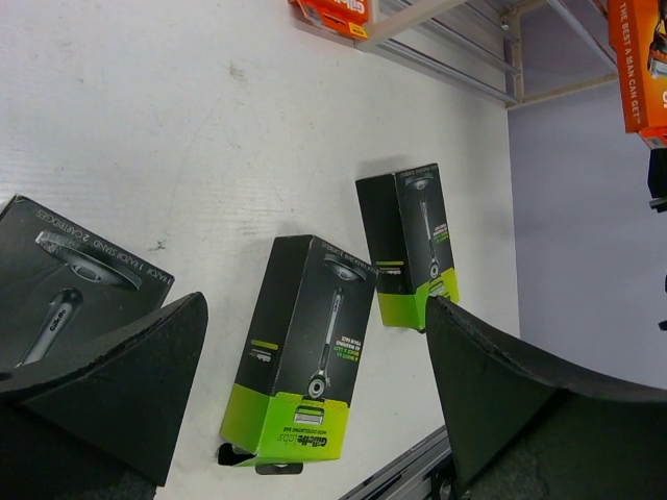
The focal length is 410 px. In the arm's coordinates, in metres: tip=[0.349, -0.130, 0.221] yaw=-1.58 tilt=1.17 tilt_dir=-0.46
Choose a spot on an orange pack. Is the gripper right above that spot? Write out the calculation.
Orange pack: pixel (339, 16)
Where the gripper would land: (153, 296)
Offset right in the picture ~ 0.192 m
Offset up in the picture ~ 0.300 m
Picture right, in the arm's axes = (cos(yaw), sin(yaw)) = (cos(-1.58), sin(-1.58)) = (-0.009, -1.000)
Picture up, in the arm's axes = (-sin(yaw), cos(yaw)) = (1.000, -0.009)
Move = offset right * picture right + offset up * picture up = 0.192 * (-0.009, -1.000) + 0.300 * (1.000, -0.009) = (0.298, -0.195) m
New position = tip + move = (0.349, -0.130) + (0.298, -0.195) = (0.647, -0.325) m
Length of the move = sqrt(0.298**2 + (-0.195)**2) = 0.356 m
Lined up (within 0.02 m)? 0.356 >= 0.02, so no
